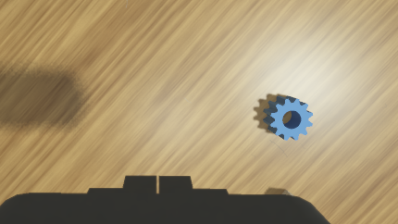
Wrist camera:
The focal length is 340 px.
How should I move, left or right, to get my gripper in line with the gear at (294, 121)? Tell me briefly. To bring the tool in line with the gear at (294, 121), nudge it right.
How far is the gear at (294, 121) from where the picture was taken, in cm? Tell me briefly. The range from the camera to the gear at (294, 121) is 29.1 cm.
